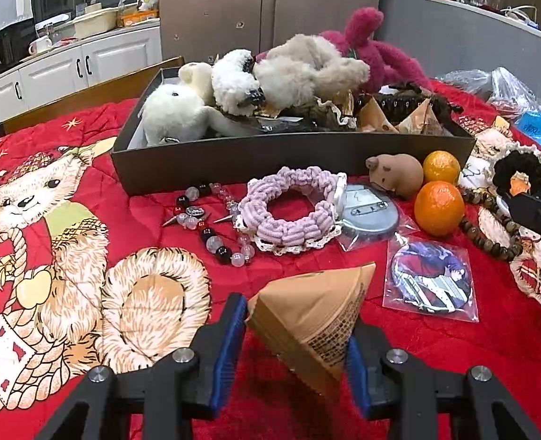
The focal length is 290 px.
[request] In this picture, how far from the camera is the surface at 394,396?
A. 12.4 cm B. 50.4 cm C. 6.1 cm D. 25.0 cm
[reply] C
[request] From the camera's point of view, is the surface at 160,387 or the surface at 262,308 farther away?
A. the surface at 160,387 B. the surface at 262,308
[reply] B
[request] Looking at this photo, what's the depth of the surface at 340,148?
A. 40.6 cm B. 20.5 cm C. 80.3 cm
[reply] B
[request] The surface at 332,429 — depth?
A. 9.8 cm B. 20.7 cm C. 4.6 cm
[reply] A
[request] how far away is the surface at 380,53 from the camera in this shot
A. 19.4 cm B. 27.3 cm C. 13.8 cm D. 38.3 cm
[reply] B
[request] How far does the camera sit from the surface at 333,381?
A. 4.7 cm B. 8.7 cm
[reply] B
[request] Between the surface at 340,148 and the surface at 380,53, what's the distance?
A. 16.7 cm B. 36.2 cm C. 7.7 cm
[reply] A
